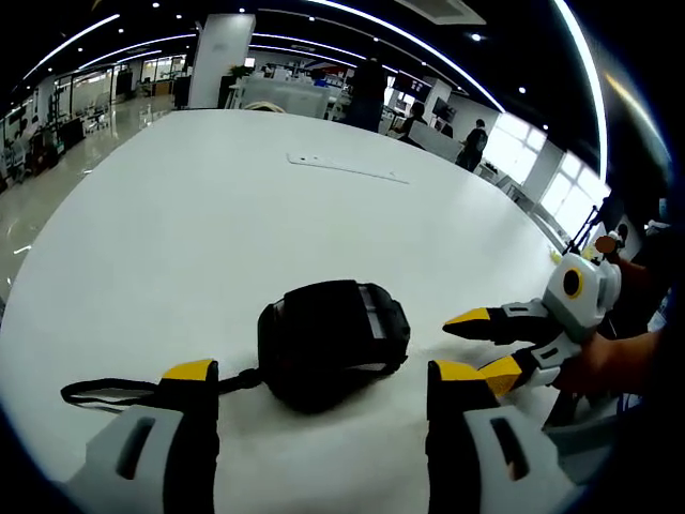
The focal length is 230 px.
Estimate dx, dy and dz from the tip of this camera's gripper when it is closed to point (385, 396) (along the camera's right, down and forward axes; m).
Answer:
(0.038, 0.048, 0.037)

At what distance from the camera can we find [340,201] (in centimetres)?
34.3

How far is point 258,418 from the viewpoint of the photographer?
118 millimetres

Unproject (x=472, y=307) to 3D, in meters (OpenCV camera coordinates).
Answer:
(0.187, 0.062, 0.259)

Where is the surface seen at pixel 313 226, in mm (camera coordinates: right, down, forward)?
(-26, -44, 277)

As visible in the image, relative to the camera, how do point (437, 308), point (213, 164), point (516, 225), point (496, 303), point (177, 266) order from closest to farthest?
1. point (177, 266)
2. point (437, 308)
3. point (496, 303)
4. point (213, 164)
5. point (516, 225)

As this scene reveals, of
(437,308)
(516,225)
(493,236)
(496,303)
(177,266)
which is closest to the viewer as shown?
(177,266)

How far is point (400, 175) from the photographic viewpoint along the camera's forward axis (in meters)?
0.557

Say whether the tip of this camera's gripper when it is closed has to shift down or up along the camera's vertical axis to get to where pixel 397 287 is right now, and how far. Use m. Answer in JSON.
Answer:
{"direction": "up", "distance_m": 0.030}

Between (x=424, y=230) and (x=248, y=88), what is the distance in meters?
1.133

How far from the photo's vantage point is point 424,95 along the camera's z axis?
2645 millimetres

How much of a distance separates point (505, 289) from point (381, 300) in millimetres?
360

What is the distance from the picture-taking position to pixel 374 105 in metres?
2.191

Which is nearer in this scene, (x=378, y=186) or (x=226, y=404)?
(x=226, y=404)

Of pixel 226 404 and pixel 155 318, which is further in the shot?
pixel 155 318

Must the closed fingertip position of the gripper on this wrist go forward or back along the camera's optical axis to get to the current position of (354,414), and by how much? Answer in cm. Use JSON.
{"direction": "forward", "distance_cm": 2.1}

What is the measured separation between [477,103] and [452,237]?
7177 millimetres

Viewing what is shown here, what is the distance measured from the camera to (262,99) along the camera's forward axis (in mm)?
884

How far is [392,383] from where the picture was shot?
0.162m

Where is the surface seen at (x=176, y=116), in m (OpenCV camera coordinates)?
(-0.588, -0.543, 0.554)

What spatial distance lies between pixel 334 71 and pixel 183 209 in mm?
6448

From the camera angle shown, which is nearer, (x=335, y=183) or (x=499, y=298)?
(x=499, y=298)

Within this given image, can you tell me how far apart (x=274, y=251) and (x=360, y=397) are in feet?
0.533

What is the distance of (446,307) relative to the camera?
9.62 inches

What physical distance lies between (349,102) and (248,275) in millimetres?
3103

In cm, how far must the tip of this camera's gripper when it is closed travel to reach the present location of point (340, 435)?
6.2

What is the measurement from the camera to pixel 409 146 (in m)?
1.016
